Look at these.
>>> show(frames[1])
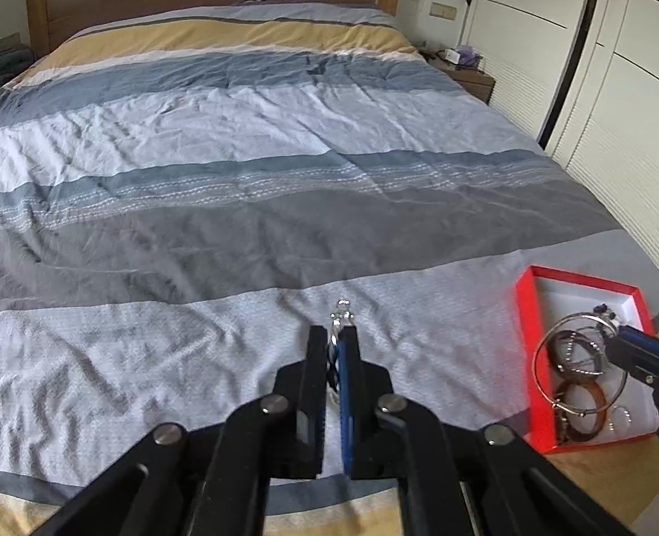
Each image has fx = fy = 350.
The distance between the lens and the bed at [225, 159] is 49.3 centimeters.
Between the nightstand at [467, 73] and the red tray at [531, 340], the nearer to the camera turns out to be the red tray.
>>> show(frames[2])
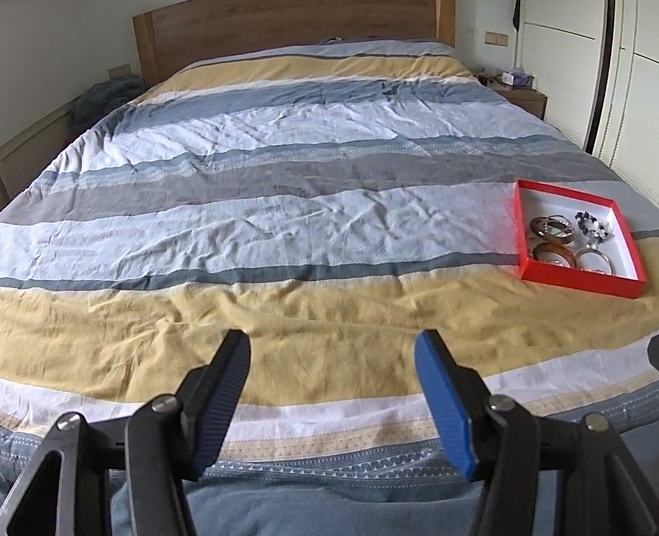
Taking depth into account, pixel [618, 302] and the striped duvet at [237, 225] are 58.4 centimeters apart.
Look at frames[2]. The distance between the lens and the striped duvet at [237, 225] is 52.7 centimeters.
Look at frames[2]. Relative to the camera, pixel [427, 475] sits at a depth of 24.0 centimeters.
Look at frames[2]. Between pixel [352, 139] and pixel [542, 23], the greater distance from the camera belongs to pixel [542, 23].
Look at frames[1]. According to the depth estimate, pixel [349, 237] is 40.0 centimeters from the camera.
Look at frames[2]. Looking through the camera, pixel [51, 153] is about 133.8 centimeters away.
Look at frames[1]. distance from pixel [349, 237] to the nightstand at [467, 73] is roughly 154.6 centimeters
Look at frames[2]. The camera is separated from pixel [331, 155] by 71.1 centimeters.
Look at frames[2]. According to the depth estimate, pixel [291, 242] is 49.2 centimeters from the camera.
